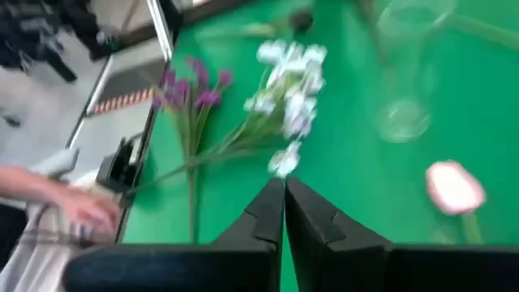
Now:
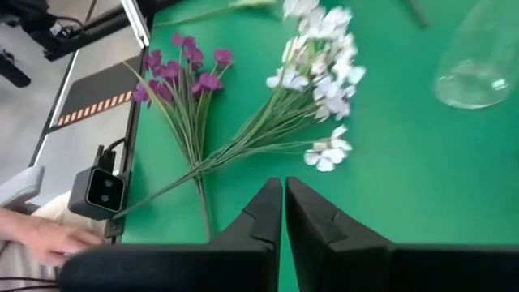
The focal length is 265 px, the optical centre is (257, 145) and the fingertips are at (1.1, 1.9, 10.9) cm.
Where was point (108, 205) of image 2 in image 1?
[125, 182]
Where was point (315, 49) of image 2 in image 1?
[292, 79]
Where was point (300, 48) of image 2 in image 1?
[279, 77]
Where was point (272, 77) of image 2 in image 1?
[250, 99]
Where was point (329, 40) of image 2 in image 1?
[304, 72]
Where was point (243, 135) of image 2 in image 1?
[226, 142]
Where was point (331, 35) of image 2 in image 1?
[305, 69]
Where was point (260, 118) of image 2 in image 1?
[239, 130]
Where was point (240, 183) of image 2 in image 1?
[221, 178]
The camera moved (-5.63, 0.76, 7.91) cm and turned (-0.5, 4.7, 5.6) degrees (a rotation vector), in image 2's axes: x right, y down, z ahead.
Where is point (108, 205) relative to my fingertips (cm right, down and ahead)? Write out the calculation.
In image 1: (125, 182)
Lens distortion: small
Without the rotation = (125, 182) rotated by (0.5, -4.7, -5.6) degrees = (101, 196)
Parallax in y = 196 - 205 = -9 px, too small to triangulate
Estimated depth: about 29.2 cm
Right of the camera: about -16.6 cm
Down from the camera: about 6.7 cm
From the fingertips = (right, down, depth) - fingertips = (-16.6, 6.7, 29.2) - (1.1, 1.9, 10.9) = (-17.7, 4.8, 18.3) cm
Between the fingers? no
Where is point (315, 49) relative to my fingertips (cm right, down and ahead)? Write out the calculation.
In image 1: (292, 79)
Lens distortion: small
Without the rotation = (292, 79) rotated by (0.5, -4.7, -5.6) degrees = (263, 75)
Parallax in x = 263 - 315 = -52 px
Pixels from centre = 263 - 257 = 6 px
Depth = (focal length * move right - pixels from centre * move ahead) / parallax = (265 * (-5.63) - 6 * 7.91) / (-52) = (-1491.95 - 47.46) / (-52) = -1539.41 / (-52) = 29.6 cm
Right of the camera = (x - centre x) * depth / focal length = (315 - 257) * 29.6 / 265 = 6.5 cm
Down from the camera = (y - centre y) * depth / focal length = (49 - 145) * 29.6 / 265 = -10.7 cm
From the fingertips = (right, down, depth) - fingertips = (6.5, -10.7, 29.6) - (1.1, 1.9, 10.9) = (5.4, -12.6, 18.7) cm
Between the fingers? no
